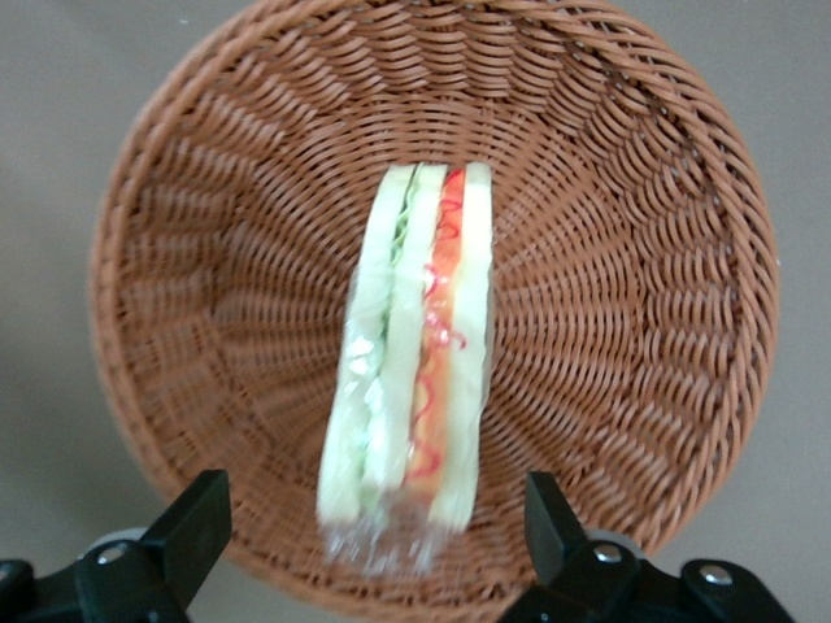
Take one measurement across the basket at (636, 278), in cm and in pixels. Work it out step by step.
True size ≈ 29.5 cm
Opposite edges: (92, 310), (777, 310)
Size in the image = 777 - 92 = 685 px
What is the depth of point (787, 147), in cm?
24.7
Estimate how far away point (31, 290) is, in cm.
28.0
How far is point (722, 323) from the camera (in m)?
0.219
